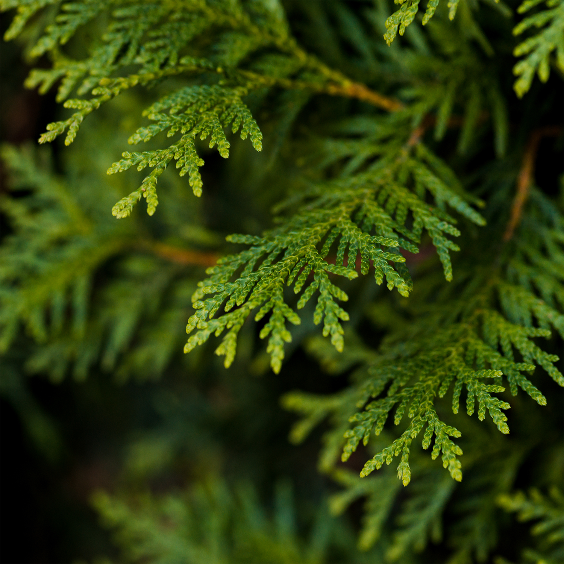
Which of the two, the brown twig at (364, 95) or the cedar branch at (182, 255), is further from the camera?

The cedar branch.

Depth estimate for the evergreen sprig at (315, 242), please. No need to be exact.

241mm.

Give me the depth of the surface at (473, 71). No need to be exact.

286mm.

